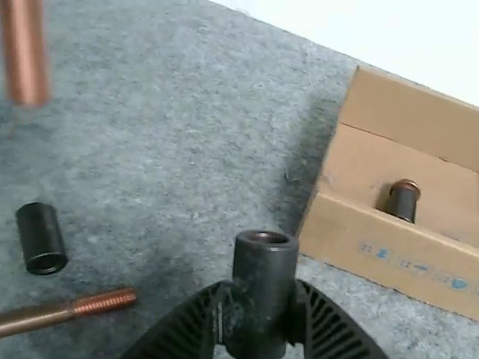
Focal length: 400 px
Out of the black sleeve at (x=263, y=259) and the spare sleeve at (x=40, y=237), the one further from the camera is the spare sleeve.
The object referred to as the spare sleeve at (x=40, y=237) is roughly 3.8 centimetres long.
As the crow flies, the grey mat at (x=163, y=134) to the spare sleeve at (x=40, y=237) is 11.3 centimetres.
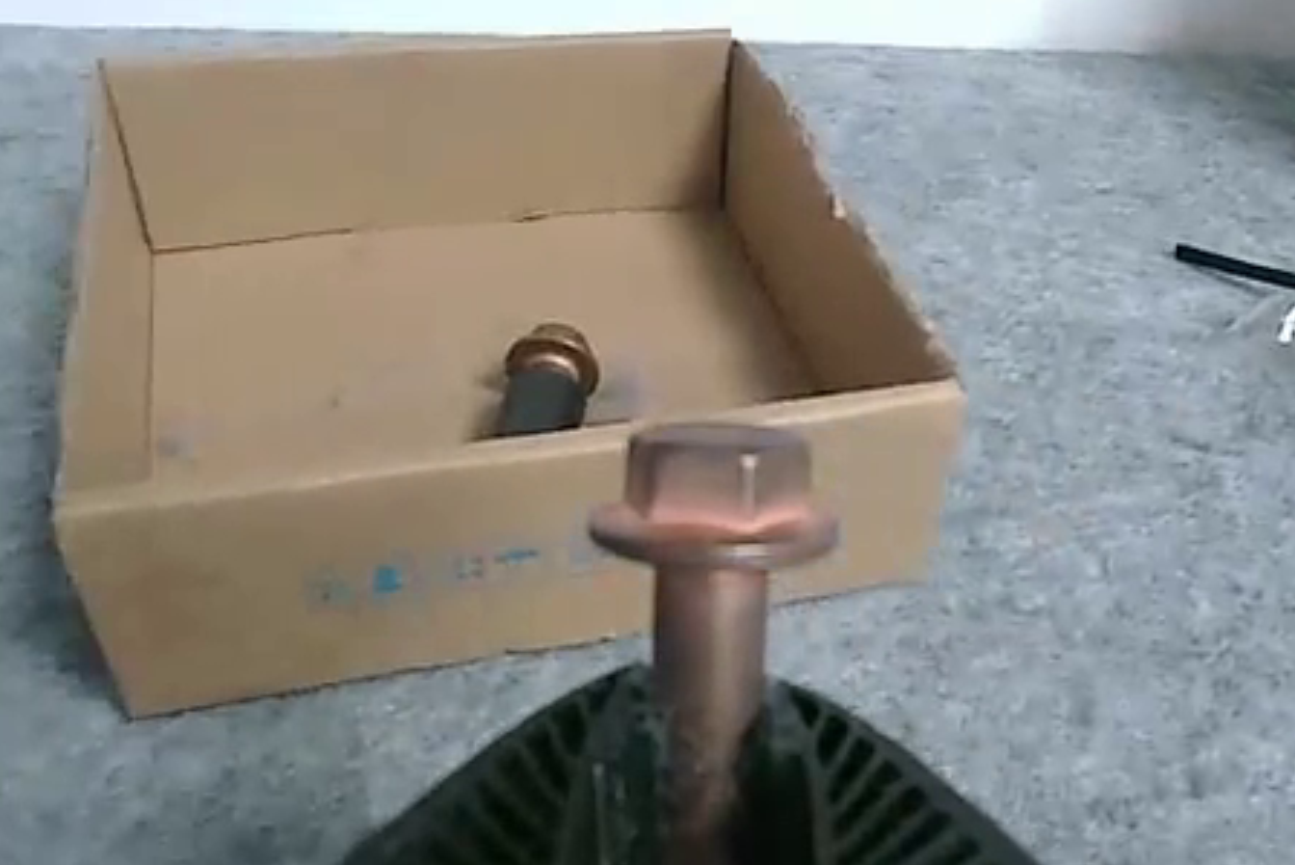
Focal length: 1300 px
Out of the held bolt and the cardboard box, the one further from the camera is the cardboard box.
As the crow flies, the held bolt at (x=712, y=507) to the cardboard box at (x=498, y=556) is 12.2 centimetres.
